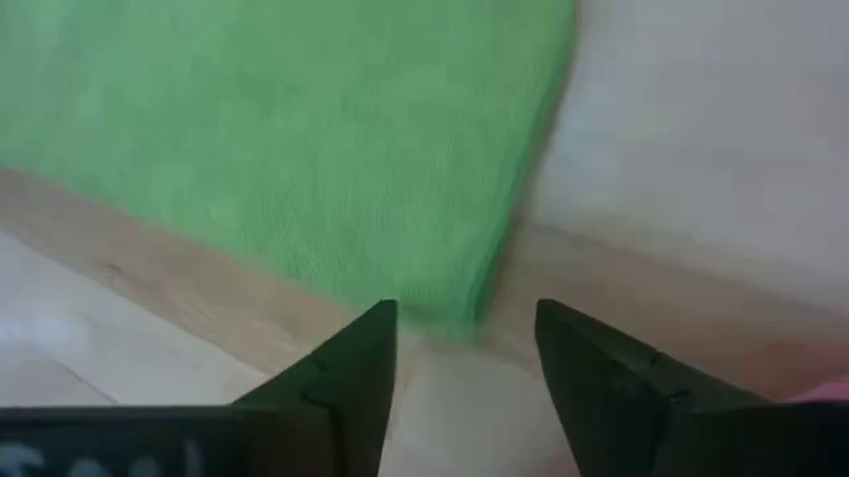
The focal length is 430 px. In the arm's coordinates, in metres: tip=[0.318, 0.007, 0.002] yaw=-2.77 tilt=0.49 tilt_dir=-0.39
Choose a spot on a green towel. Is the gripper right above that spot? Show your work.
Green towel: at (311, 130)
Where the gripper would land: (482, 303)
Offset right in the image ~ -0.059 m
Offset up in the image ~ 0.054 m
Image right, in the arm's axes = (cos(yaw), sin(yaw)) = (cos(-2.77), sin(-2.77)) = (-0.932, -0.363)
Image up, in the arm's axes = (-sin(yaw), cos(yaw)) = (0.363, -0.932)
Move = offset right * image right + offset up * image up = -0.059 * (-0.932, -0.363) + 0.054 * (0.363, -0.932) = (0.075, -0.029) m
Target = tip + move = (0.318, 0.007) + (0.075, -0.029) = (0.393, -0.022) m
Distance to move = sqrt(0.075**2 + (-0.029)**2) = 0.080 m
Lined up (within 0.02 m)? 0.080 >= 0.02, so no
